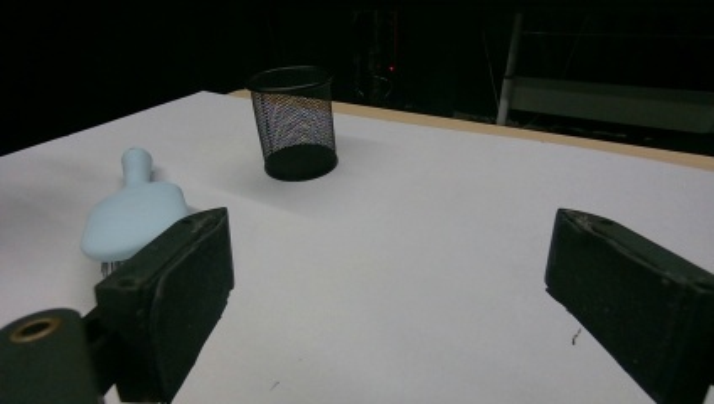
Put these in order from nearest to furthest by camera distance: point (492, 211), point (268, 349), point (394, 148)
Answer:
1. point (268, 349)
2. point (492, 211)
3. point (394, 148)

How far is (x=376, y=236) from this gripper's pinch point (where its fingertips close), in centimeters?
19.1

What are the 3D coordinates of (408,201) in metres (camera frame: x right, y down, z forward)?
(0.049, 0.000, 0.344)

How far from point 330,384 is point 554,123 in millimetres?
2091

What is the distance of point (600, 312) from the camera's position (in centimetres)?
7.1

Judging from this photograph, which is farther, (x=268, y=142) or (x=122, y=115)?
(x=122, y=115)

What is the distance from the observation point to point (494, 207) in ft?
1.070

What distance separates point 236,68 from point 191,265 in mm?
1641

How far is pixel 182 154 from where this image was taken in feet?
1.502

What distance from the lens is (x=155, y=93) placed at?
1.318m

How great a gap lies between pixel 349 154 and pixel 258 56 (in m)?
1.302

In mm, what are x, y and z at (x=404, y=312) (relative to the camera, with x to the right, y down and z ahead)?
(31, 71, 235)

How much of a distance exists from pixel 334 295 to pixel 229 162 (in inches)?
9.95

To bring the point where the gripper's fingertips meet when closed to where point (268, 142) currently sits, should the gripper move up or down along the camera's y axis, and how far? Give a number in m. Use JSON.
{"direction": "up", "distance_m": 0.066}

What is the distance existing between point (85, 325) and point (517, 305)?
235 millimetres

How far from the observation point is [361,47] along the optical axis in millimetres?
1808

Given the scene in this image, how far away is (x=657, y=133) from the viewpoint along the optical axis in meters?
1.749

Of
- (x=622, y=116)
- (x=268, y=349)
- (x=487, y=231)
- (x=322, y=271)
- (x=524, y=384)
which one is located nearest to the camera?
(x=524, y=384)

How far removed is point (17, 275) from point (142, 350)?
319 millimetres

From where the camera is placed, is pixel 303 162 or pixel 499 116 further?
pixel 499 116

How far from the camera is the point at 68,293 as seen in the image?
0.264 meters

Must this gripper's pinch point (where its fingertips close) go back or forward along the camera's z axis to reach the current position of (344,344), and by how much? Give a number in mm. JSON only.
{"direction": "forward", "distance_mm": 106}

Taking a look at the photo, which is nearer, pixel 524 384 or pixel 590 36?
pixel 524 384

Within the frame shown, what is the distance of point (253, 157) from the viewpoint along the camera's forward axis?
442 mm

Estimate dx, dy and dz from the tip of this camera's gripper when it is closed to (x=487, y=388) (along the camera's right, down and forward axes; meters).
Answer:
(0.060, 0.092, 0.079)

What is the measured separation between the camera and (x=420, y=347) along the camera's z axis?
21.3 cm

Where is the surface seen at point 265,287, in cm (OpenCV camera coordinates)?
(-6.5, 6.1, 26.0)
